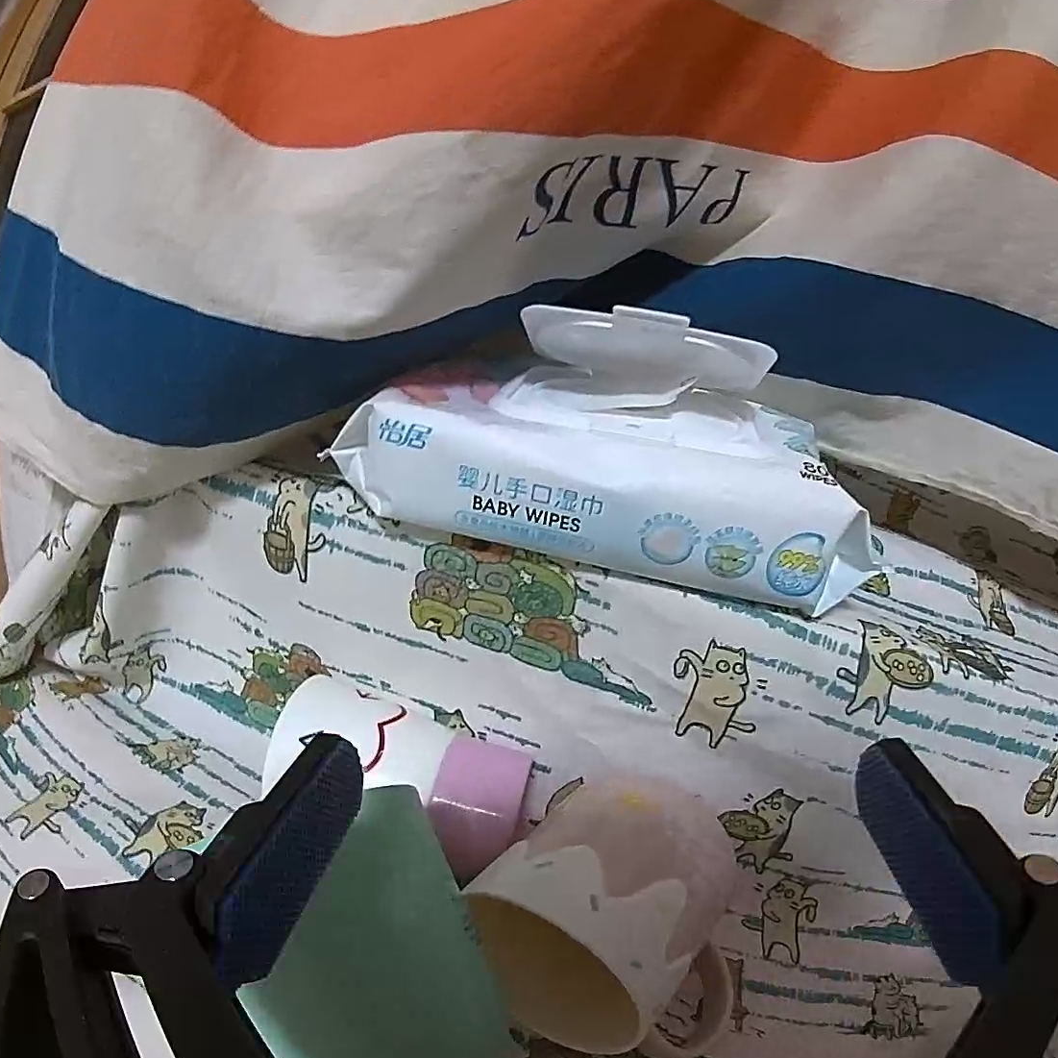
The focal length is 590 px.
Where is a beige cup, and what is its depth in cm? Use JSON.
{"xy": [595, 918], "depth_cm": 15.5}
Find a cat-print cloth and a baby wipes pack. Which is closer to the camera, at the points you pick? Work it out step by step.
Cat-print cloth: pixel (194, 605), depth ≈ 27.4 cm
Baby wipes pack: pixel (627, 454), depth ≈ 20.9 cm
Comparison: 20.9 < 27.4
Closer to the camera: baby wipes pack
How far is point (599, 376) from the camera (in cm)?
25.2
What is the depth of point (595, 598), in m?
0.237
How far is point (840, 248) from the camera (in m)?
0.216
